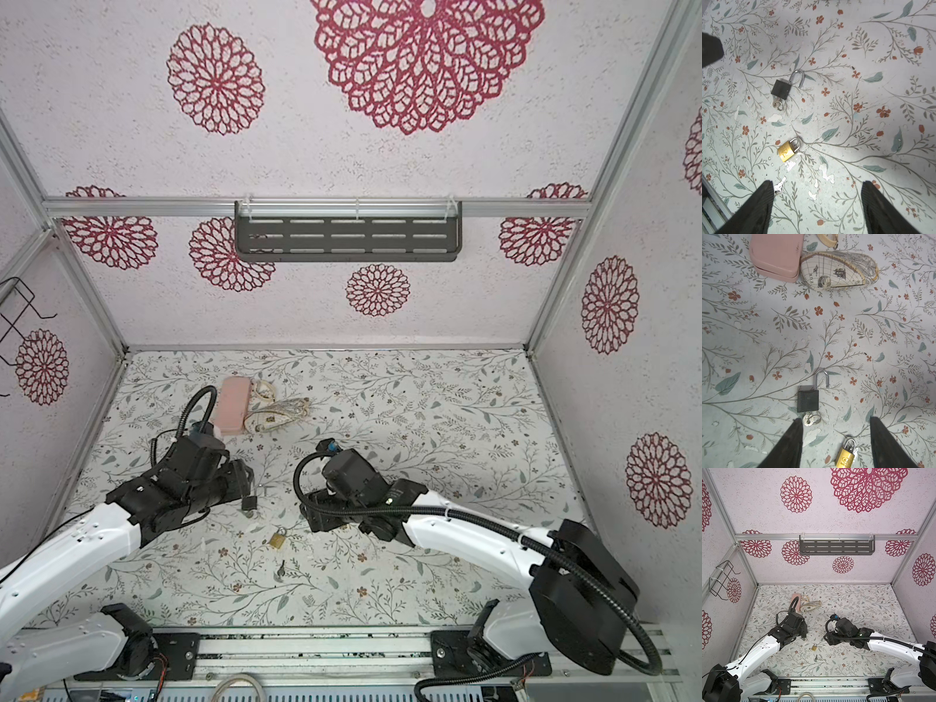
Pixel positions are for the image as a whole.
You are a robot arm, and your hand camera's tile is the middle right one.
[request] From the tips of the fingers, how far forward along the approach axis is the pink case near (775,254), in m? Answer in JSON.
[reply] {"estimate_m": 0.177}
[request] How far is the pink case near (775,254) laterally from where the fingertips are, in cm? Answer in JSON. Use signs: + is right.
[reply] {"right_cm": -9.1}
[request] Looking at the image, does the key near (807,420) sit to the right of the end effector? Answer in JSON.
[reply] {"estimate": false}
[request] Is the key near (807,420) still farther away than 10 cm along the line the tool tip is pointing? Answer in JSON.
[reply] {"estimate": false}
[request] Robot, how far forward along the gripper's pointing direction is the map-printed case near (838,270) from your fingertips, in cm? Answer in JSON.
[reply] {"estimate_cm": 19.6}
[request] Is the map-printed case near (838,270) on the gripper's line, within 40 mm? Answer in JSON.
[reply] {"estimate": false}
